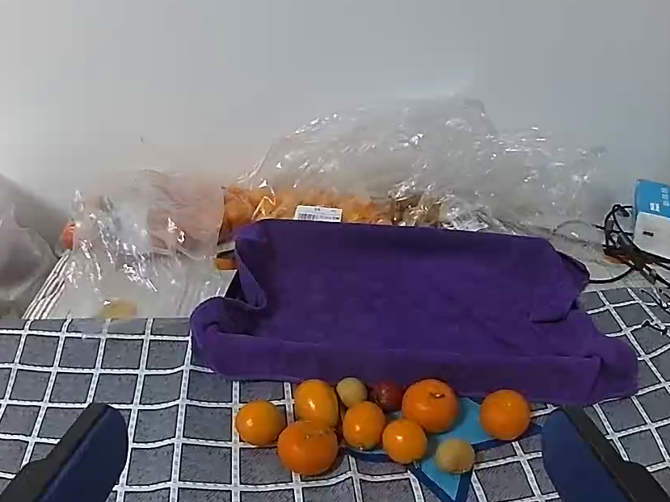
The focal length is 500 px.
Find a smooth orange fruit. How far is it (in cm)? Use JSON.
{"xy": [427, 403], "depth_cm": 34.6}
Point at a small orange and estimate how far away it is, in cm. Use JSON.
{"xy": [503, 413], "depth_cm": 34.4}
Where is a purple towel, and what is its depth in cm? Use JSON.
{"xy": [328, 301], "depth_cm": 48.6}
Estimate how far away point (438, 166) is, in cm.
61.6
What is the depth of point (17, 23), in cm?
52.3
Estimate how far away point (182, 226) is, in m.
0.515
